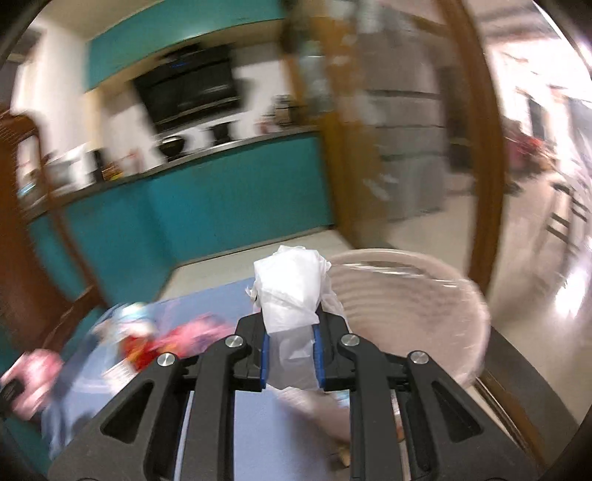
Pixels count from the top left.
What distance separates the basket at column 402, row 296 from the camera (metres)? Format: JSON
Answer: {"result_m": 0.328}
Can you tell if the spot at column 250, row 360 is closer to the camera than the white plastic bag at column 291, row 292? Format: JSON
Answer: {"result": true}
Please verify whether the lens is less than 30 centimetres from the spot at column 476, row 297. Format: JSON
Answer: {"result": true}
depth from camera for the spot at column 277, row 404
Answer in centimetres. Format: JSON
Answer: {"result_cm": 19.3}
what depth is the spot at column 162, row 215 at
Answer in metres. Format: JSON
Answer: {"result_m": 1.483}
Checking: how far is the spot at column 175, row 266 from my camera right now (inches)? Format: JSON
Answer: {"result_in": 63.3}
